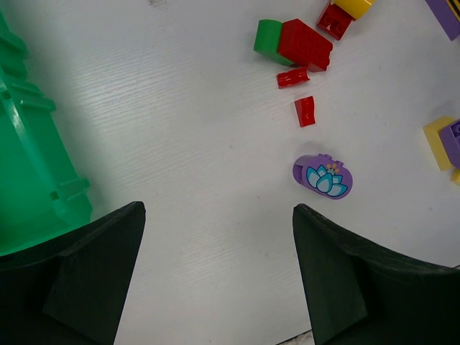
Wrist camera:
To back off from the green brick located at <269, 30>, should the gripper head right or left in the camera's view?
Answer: Left
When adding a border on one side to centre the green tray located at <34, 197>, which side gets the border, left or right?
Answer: Left
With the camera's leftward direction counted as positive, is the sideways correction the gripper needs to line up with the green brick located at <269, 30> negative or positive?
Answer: Negative
